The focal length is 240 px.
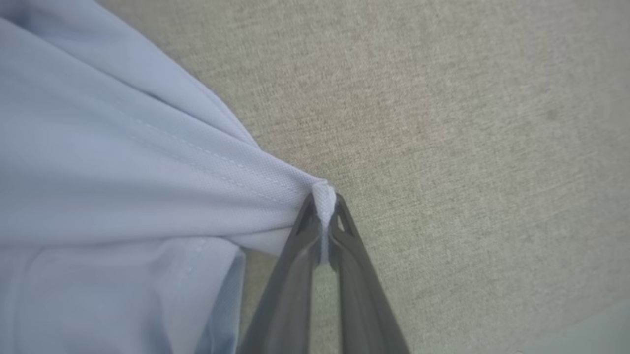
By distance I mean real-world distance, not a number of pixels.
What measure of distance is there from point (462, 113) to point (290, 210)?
0.087 metres

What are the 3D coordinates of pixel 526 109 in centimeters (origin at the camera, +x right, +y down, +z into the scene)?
(9.8, -3.1, 11.1)

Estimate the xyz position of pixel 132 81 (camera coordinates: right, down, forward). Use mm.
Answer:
(-66, -34, 86)

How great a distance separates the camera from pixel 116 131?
0.289 feet

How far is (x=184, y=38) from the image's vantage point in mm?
93

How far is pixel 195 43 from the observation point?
94 millimetres

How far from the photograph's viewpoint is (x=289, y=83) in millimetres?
99

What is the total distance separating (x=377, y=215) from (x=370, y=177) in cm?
1.7

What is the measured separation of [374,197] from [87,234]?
0.114 metres

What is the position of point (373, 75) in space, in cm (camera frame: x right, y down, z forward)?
(2.5, -4.2, 10.3)

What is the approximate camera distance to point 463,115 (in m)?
0.108

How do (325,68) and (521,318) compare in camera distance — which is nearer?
(325,68)

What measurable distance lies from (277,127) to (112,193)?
67mm

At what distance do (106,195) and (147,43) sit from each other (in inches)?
2.34

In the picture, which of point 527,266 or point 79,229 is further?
point 527,266

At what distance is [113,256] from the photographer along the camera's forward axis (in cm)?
9.4

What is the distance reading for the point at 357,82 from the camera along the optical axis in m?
0.102

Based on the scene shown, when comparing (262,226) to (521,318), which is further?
(521,318)

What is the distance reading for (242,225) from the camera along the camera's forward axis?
9.8 centimetres

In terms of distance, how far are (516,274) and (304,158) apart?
0.394 feet

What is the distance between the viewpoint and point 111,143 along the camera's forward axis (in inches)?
3.44
